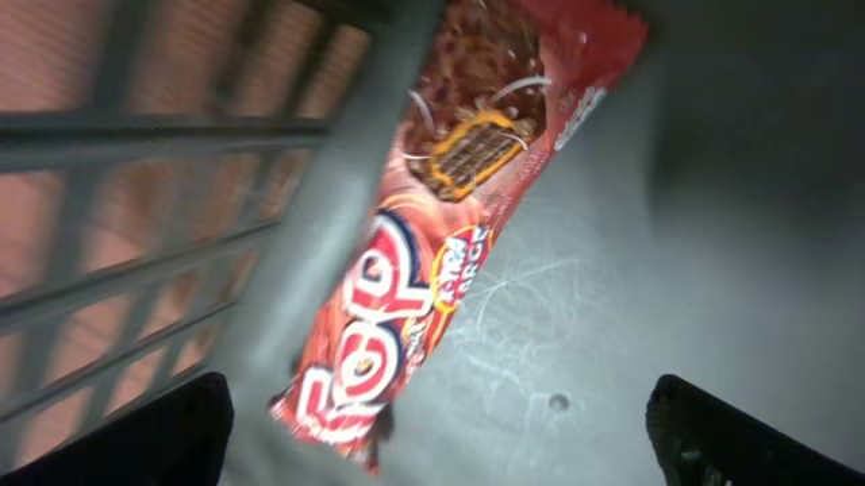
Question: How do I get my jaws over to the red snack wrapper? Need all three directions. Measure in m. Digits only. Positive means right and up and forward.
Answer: [0.025, 0.066, 0.053]

